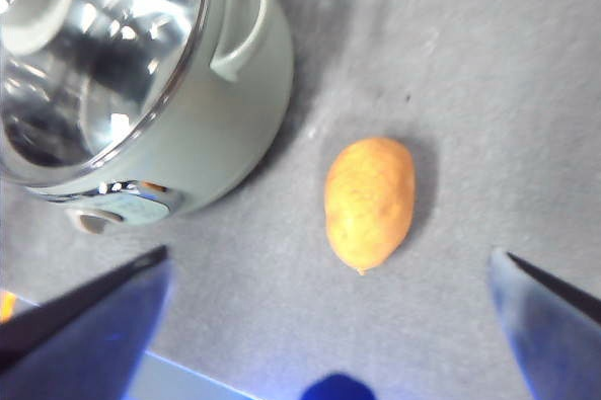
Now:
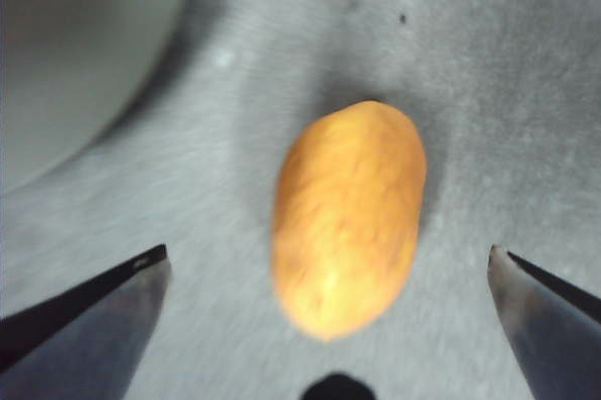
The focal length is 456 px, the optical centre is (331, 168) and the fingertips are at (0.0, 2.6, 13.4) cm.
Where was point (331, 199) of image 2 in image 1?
[348, 181]
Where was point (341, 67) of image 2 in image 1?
[374, 129]
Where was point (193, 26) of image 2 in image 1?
[295, 119]
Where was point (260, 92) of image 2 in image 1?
[330, 148]
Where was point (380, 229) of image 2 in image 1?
[374, 193]
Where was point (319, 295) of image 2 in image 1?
[345, 231]
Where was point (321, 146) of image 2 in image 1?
[345, 156]
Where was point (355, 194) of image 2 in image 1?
[360, 177]
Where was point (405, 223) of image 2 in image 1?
[390, 191]
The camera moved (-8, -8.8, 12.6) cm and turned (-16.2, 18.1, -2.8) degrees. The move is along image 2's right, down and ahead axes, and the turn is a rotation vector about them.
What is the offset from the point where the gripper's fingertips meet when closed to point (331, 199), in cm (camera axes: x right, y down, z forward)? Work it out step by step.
In image 1: (348, 181)
Lens distortion: small
Corrected for the turn = (348, 181) rotated by (16.2, -18.1, 2.8) degrees = (200, 43)
Parallax in y = 43 - 199 = -156 px
Pixels from centre = 43 - 168 = -125 px
Depth = (focal length * move down - pixels from centre * move ahead) / parallax = (456 * (-8.8) - (-125) * 12.6) / (-156) = (-4012.8 - (-1575)) / (-156) = -2437.8 / (-156) = 15.6 cm
Right of the camera = (x - centre x) * depth / focal length = (331 - 331) * 15.6 / 456 = 0.0 cm
Down from the camera = (y - centre y) * depth / focal length = (199 - 168) * 15.6 / 456 = 1.1 cm
From the fingertips = (right, down, depth) - fingertips = (0.0, 1.1, 15.6) - (0.0, 2.6, 13.4) = (0.0, -1.5, 2.2) cm
Between the fingers? no
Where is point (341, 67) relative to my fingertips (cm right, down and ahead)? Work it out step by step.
In image 1: (374, 129)
Lens distortion: small
Corrected for the turn = (374, 129) rotated by (16.2, -18.1, 2.8) degrees = (231, -13)
Parallax in x = 231 - 341 = -110 px
Pixels from centre = 231 - 331 = -100 px
Depth = (focal length * move right - pixels from centre * move ahead) / parallax = (456 * (-8) - (-100) * 12.6) / (-110) = (-3648 - (-1260)) / (-110) = -2388 / (-110) = 21.7 cm
Right of the camera = (x - centre x) * depth / focal length = (341 - 331) * 21.7 / 456 = 0.5 cm
Down from the camera = (y - centre y) * depth / focal length = (67 - 168) * 21.7 / 456 = -4.8 cm
From the fingertips = (right, down, depth) - fingertips = (0.5, -4.8, 21.7) - (0.0, 2.6, 13.4) = (0.5, -7.4, 8.3) cm
Between the fingers? no
